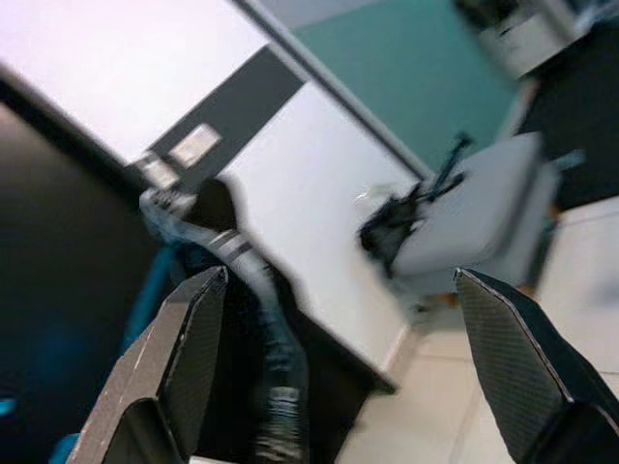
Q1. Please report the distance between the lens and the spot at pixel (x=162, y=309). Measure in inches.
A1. Roughly 3.4 in.

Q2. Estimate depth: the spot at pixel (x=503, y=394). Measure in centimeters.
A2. Roughly 8.7 cm.

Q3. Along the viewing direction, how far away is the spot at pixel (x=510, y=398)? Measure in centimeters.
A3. Roughly 8.4 cm.

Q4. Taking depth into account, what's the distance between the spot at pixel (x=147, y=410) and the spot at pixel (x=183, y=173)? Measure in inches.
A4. Roughly 46.8 in.

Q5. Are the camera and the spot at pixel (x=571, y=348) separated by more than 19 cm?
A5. No.

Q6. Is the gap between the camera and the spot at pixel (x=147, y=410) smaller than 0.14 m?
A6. Yes.

